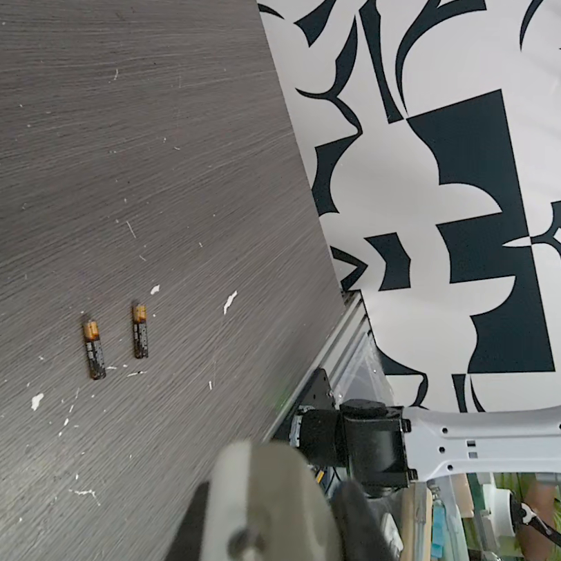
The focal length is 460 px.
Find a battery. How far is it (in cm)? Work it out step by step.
Pixel: (90, 324)
Edges: (87, 315), (98, 378)
Apparent span = √((98 - 87)² + (378 - 315)²) = 64 px
True span ≈ 4.8 cm
Distance from the camera = focal length × true span / apparent span = 460 × 4.8 / 64 = 34.5 cm
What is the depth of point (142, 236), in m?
0.43
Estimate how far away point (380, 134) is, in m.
0.73
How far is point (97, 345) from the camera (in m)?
0.36
